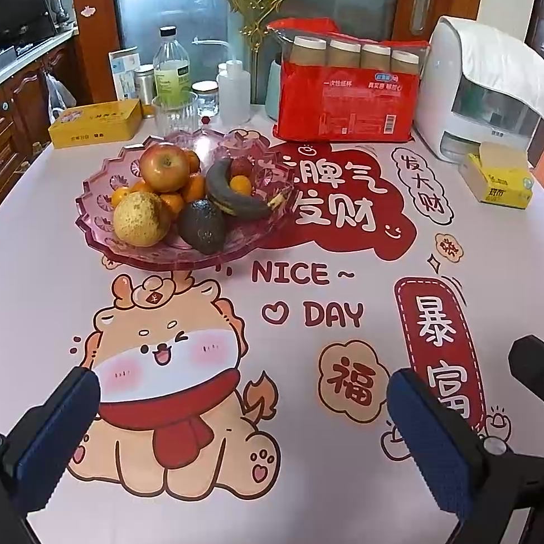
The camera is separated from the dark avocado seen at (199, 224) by 387 millimetres.
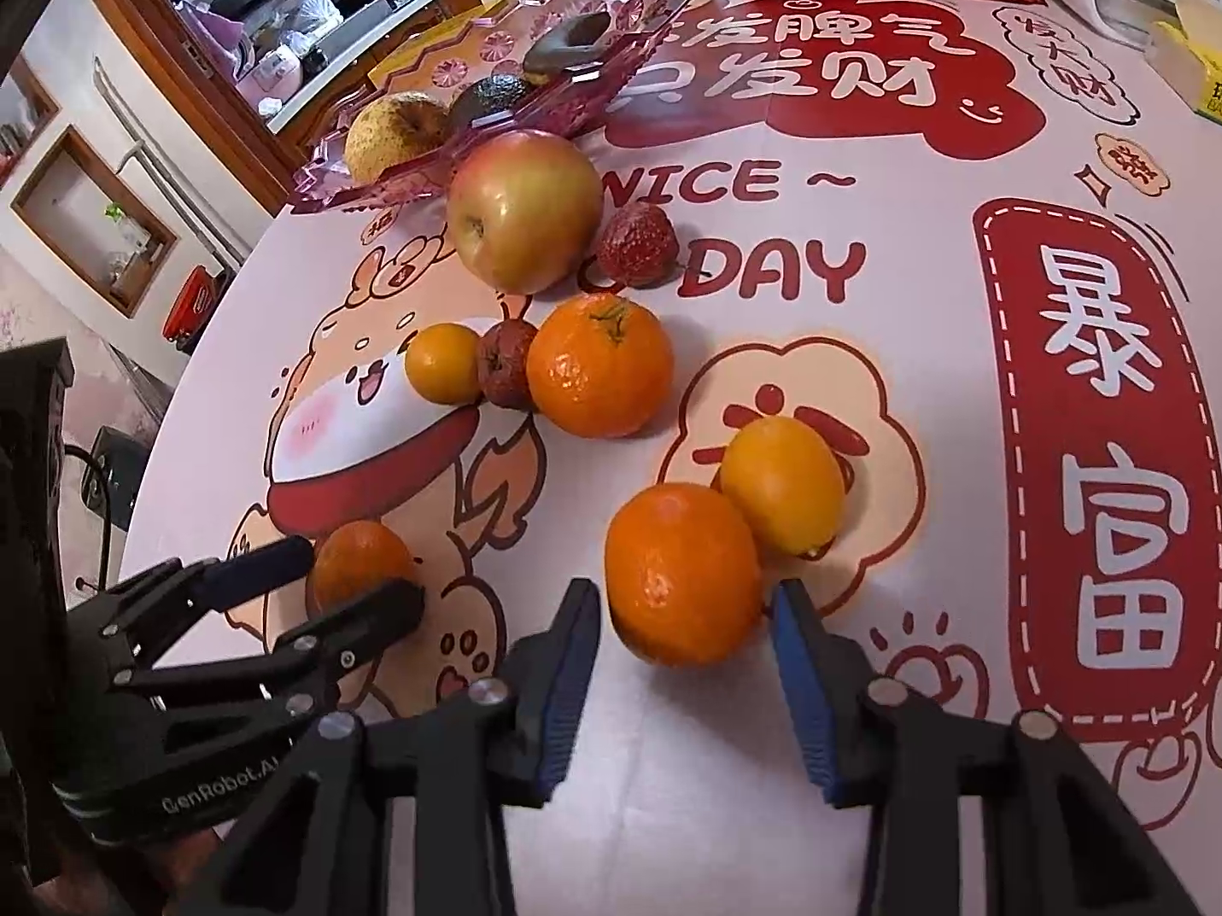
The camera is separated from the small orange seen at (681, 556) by 109 millimetres.
